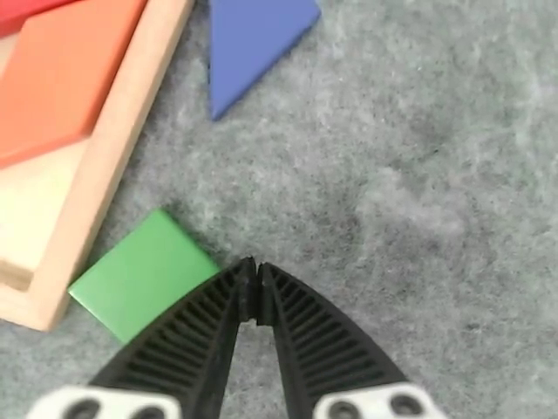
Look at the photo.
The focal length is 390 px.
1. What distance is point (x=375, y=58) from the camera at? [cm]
The depth of point (x=375, y=58) is 13.3 cm.
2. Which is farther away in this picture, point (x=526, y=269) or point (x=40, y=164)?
For point (x=526, y=269) versus point (x=40, y=164), the deeper object is point (x=526, y=269).
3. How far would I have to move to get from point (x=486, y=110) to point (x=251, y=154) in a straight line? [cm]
Measured point to point, point (x=486, y=110) and point (x=251, y=154) are 8.3 cm apart.
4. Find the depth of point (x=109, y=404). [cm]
From the viewpoint of this photo, point (x=109, y=404) is 7.1 cm away.
